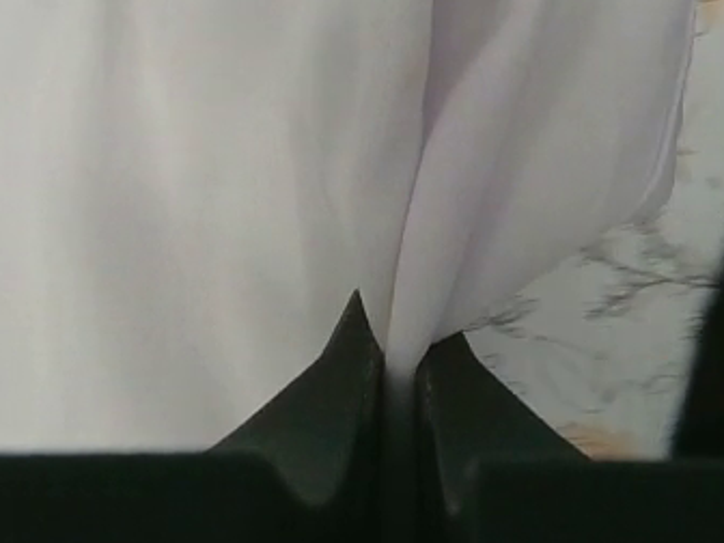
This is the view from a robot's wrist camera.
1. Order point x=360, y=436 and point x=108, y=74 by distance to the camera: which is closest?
Point x=360, y=436
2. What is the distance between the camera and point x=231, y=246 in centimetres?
20.4 cm
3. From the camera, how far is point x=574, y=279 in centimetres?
22.0 cm
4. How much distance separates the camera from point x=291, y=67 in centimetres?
19.8 cm
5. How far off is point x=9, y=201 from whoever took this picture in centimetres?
22.1 cm
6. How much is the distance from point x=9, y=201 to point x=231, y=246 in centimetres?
6.3 cm
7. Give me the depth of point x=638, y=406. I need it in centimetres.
22.4 cm
